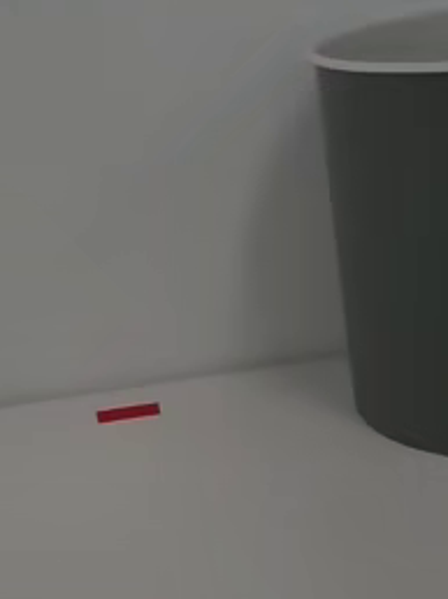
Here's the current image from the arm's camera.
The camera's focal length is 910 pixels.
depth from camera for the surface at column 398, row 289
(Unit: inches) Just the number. 21.4
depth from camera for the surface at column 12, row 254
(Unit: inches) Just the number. 25.7
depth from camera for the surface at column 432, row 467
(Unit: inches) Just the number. 22.1
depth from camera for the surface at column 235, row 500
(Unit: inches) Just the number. 21.5
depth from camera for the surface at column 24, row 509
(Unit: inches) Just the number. 22.0
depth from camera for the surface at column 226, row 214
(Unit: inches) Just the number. 26.3
